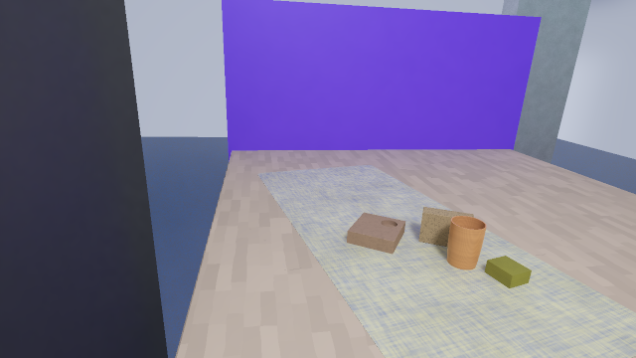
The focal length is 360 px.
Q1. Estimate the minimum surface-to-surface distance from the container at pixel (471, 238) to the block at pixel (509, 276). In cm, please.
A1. 1 centimetre

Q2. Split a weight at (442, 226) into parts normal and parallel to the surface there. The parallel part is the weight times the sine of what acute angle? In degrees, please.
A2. 90 degrees

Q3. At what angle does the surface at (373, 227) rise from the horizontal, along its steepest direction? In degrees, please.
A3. 0 degrees

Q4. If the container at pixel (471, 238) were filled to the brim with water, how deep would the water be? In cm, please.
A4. 5 centimetres

